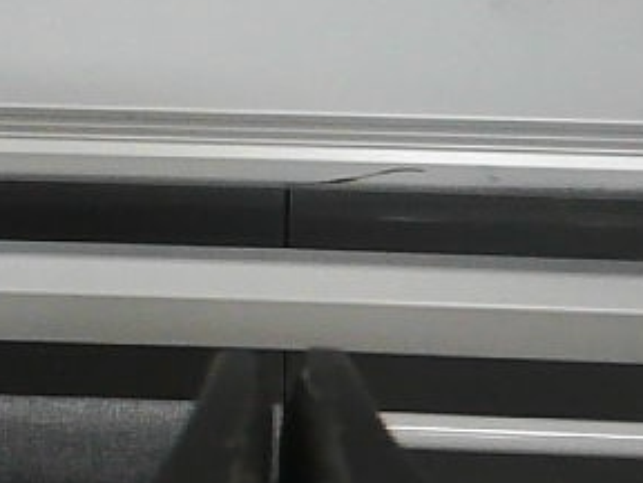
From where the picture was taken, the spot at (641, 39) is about 238 millimetres away.
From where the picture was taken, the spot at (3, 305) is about 290 millimetres away.
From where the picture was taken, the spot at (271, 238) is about 286 millimetres away.
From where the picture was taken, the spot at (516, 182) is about 262 millimetres away.
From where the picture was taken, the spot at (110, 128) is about 256 millimetres away.
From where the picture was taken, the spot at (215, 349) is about 310 millimetres away.
